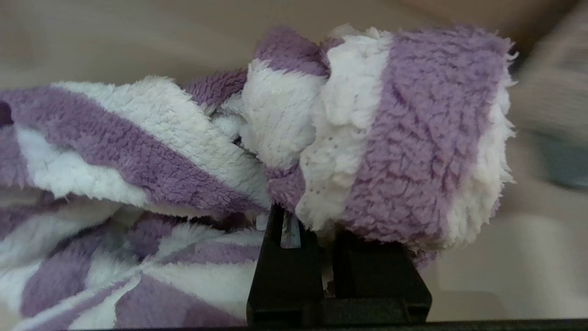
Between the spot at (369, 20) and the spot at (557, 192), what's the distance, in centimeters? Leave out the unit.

18.1

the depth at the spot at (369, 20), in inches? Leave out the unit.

6.7

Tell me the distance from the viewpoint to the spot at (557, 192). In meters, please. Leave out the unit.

0.208

